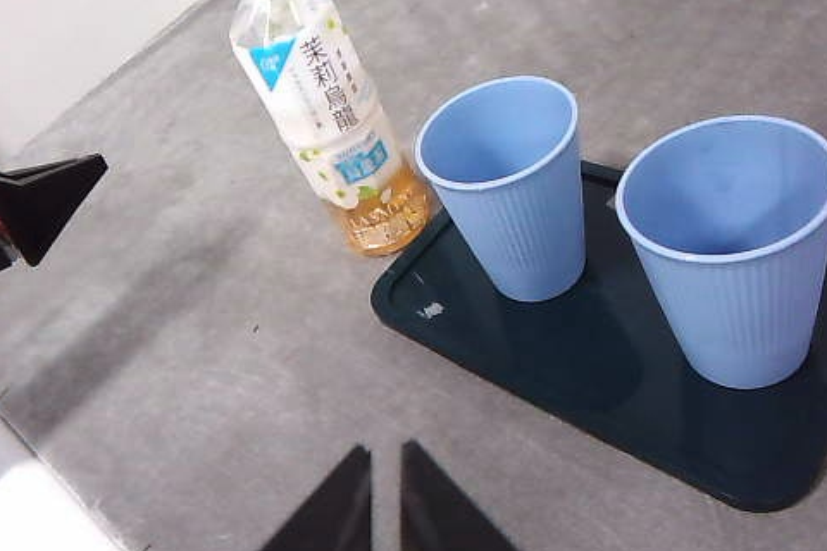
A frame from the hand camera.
(1) What's the range from the camera to the cups @ (507, 181)?
Solution: 360 millimetres
(2) Along its longest axis, how long is the cups @ (507, 181)?
Solution: 121 millimetres
(3) What would you say the width of the cups @ (507, 181) is?
Solution: 74 millimetres
(4) Work out how far the tray @ (593, 372) is from the camera's viewpoint.
Solution: 398 millimetres
